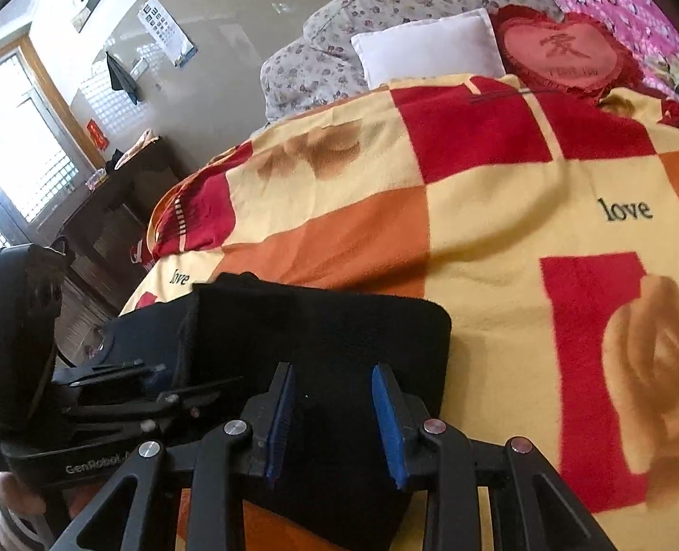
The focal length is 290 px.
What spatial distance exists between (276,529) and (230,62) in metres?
1.629

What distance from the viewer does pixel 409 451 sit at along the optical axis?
0.221 ft

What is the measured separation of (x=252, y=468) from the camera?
6.0 centimetres

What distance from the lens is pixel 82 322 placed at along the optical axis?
1603mm

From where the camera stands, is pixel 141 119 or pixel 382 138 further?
pixel 141 119

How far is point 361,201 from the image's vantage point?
260 mm

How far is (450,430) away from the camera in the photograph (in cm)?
7.2

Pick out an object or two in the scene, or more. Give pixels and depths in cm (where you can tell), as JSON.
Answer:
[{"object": "dark cabinet", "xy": [104, 227]}, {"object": "pants", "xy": [326, 322], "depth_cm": 15.8}]

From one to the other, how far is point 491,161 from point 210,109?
5.324 ft

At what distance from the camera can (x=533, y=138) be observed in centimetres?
19.5

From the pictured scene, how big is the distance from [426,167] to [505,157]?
0.235ft

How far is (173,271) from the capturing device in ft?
1.289

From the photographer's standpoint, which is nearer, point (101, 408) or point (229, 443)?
point (229, 443)

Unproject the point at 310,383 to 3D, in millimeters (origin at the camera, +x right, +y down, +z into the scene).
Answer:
(-15, 54, 139)

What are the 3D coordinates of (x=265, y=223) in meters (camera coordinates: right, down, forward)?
(-0.087, -0.063, 0.334)

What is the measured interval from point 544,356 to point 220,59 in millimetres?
1644

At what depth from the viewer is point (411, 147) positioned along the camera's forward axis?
9.82 inches

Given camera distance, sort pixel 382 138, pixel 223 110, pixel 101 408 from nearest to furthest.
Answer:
pixel 101 408
pixel 382 138
pixel 223 110
